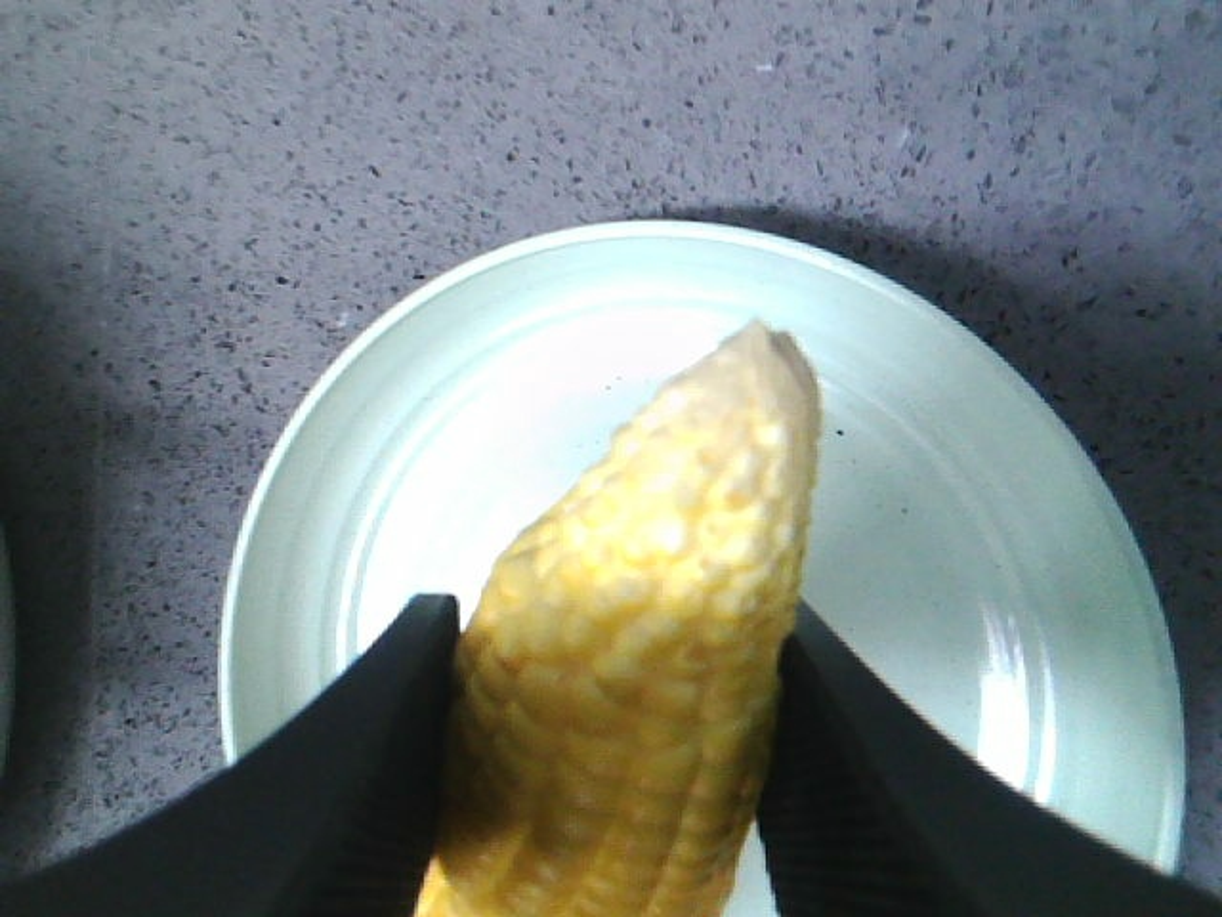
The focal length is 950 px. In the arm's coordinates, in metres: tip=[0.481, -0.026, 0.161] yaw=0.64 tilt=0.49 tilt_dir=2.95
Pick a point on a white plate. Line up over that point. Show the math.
White plate: pixel (978, 568)
Going straight down, the gripper lands at: (613, 664)
Offset right in the image ≈ 0.046 m
Offset up in the image ≈ 0.003 m
Image right, in the arm's axes = (cos(yaw), sin(yaw)) = (cos(0.64), sin(0.64)) = (0.802, 0.597)
Image up, in the arm's axes = (-sin(yaw), cos(yaw)) = (-0.597, 0.802)
Move = offset right · image right + offset up · image up = 0.046 · (0.802, 0.597) + 0.003 · (-0.597, 0.802) = (0.035, 0.030) m
New position = tip + move = (0.481, -0.026) + (0.035, 0.030) = (0.516, 0.004) m
Length of the move = √(0.035² + 0.030²) = 0.046 m
Already lined up (within 0.02 m)? 0.046 ≥ 0.02, so no
